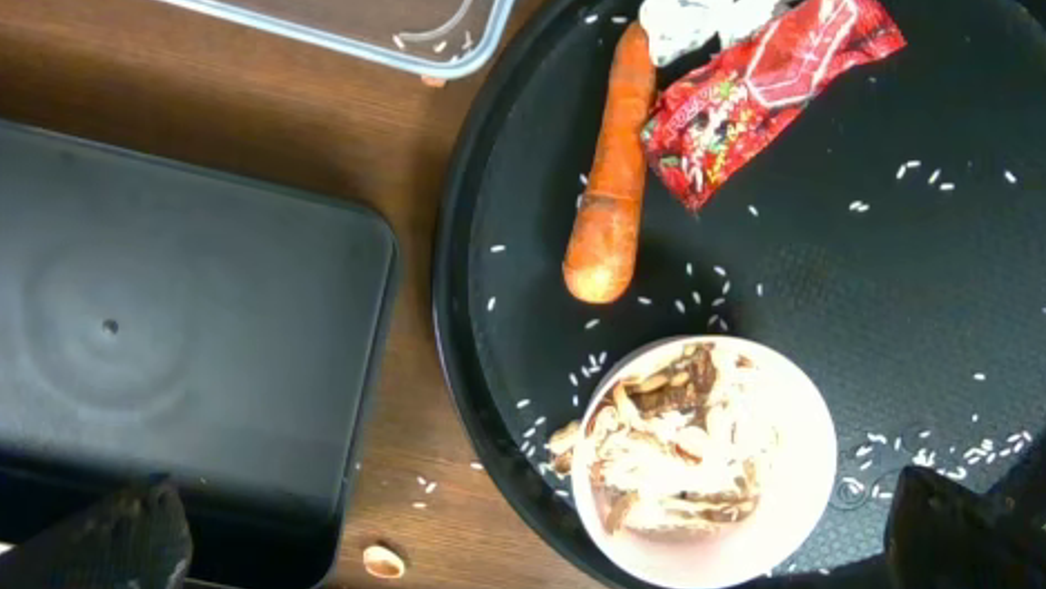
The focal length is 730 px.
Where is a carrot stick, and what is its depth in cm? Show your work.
Pixel: (605, 210)
Edges: (590, 301), (649, 59)
Size in pixels = sqrt((649 - 590)**2 + (301 - 59)**2) = 249 px
Actual size ~ 11.3 cm
Distance from the camera = focal length * actual size / size in pixels = 730 * 11.3 / 249 = 33.1 cm
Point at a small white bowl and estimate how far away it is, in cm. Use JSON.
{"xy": [799, 409], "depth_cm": 33.2}
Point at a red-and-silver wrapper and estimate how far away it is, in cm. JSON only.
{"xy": [766, 76], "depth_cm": 33.0}
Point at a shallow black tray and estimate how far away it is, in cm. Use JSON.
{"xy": [97, 344], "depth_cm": 35.0}
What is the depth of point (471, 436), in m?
0.35
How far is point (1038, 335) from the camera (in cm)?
37.1
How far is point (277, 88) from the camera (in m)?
0.34
